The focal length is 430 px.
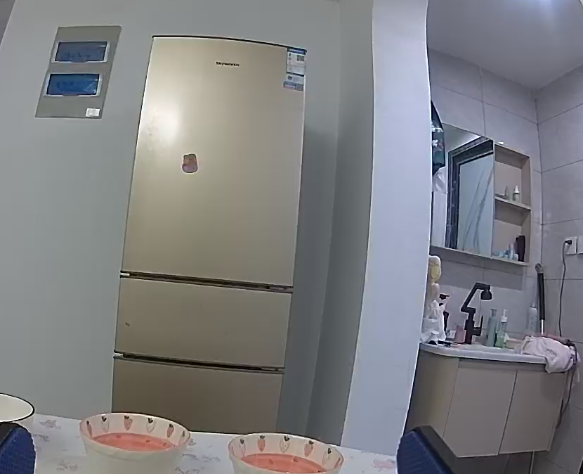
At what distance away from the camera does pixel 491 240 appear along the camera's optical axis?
200.7cm

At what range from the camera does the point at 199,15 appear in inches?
75.14

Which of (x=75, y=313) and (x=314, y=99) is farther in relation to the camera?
(x=314, y=99)

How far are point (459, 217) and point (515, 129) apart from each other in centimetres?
73.3

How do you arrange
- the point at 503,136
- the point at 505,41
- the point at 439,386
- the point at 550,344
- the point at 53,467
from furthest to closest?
the point at 503,136 → the point at 505,41 → the point at 550,344 → the point at 439,386 → the point at 53,467

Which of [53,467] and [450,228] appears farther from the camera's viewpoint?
[450,228]

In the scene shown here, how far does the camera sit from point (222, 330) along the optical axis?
1.251 meters

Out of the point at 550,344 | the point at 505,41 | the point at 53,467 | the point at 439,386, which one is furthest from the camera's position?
the point at 505,41

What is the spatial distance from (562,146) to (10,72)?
9.396ft

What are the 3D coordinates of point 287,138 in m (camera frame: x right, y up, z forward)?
(-0.006, 0.316, 1.361)

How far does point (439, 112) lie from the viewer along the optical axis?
208.8cm

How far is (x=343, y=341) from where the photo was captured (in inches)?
60.79

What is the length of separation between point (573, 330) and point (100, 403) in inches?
88.71

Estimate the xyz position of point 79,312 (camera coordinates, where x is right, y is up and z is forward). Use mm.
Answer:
(-893, -307, 1649)

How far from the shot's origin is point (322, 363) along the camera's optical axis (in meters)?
1.739

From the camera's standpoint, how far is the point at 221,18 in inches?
76.00

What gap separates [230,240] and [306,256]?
2.133 ft

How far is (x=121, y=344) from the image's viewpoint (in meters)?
1.188

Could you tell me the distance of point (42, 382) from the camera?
1577 millimetres

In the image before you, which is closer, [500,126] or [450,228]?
[450,228]

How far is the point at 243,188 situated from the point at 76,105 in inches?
40.49

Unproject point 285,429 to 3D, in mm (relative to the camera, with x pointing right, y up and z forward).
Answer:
(-7, -839, 1770)

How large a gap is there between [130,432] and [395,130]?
1364 mm
